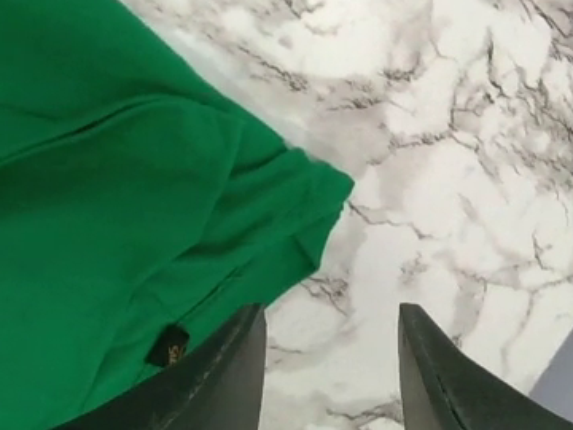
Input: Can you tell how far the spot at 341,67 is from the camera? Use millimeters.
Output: Estimated at 251 mm.
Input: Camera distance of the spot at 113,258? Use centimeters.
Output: The depth is 22.6 cm.
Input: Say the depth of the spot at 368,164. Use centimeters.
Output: It's about 27.1 cm away.
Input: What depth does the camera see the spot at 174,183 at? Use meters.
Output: The spot at 174,183 sits about 0.224 m away.
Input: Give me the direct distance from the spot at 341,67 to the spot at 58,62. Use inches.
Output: I get 4.1 in.
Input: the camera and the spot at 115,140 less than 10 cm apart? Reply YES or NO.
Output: NO
